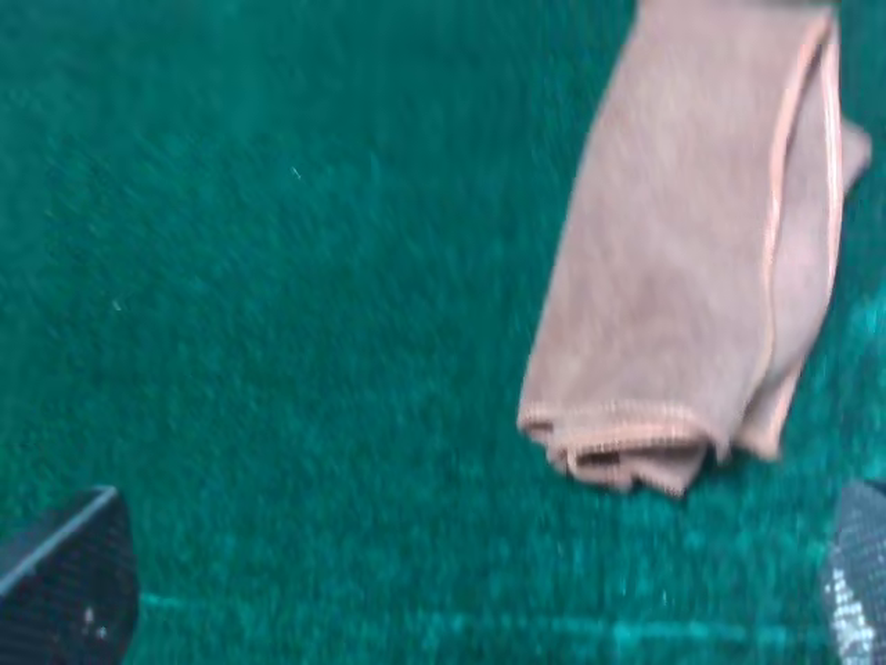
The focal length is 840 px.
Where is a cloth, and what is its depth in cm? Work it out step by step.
Pixel: (692, 277)
Endpoints: (569, 207), (833, 276)
Apparent size = sqrt((833 - 569)**2 + (276 - 207)**2) = 273 px
Actual size ~ 9.8 cm
Distance = focal length * actual size / apparent size = 840 * 9.8 / 273 = 30.2 cm
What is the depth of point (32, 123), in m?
0.327
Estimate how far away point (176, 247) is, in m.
0.321
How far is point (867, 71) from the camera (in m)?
0.321
